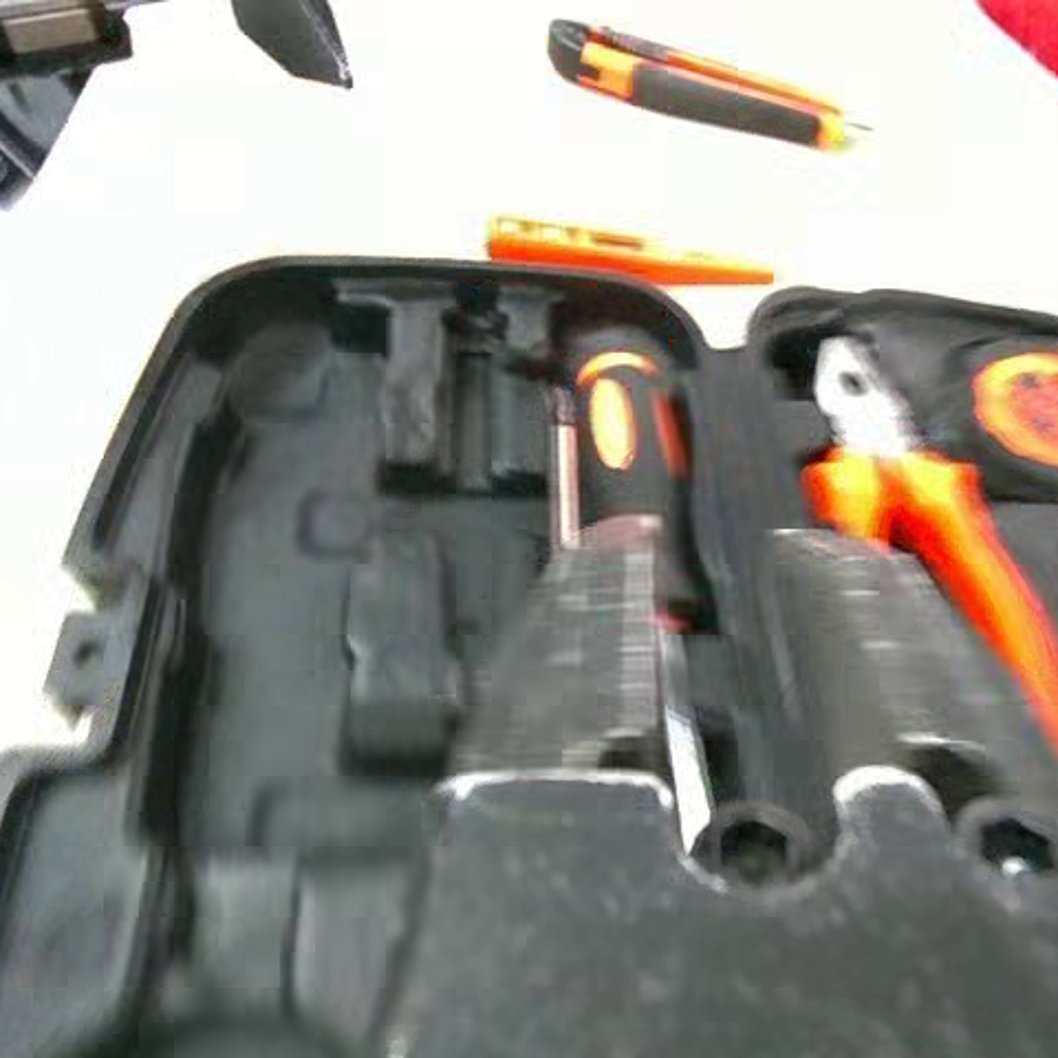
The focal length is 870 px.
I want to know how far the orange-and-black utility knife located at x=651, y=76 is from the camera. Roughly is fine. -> approximately 36cm
